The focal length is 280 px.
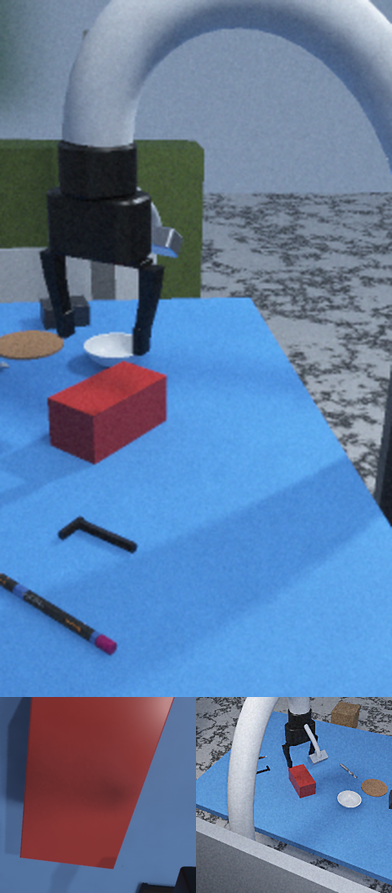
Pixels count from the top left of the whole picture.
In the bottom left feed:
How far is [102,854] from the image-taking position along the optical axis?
180 mm

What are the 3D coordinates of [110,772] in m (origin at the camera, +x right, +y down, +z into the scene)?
(0.006, -0.012, 0.145)

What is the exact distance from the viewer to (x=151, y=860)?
269 millimetres

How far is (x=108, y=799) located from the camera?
15.5 cm

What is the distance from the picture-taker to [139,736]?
0.440 ft

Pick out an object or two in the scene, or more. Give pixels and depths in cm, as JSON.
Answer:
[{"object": "box", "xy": [88, 754], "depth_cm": 13.8}, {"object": "hex key", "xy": [152, 890], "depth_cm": 28.4}]

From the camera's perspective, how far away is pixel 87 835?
170mm

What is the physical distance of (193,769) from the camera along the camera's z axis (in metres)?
0.213

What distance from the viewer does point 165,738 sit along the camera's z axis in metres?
0.197

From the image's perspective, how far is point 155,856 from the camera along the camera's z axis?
26.6 centimetres
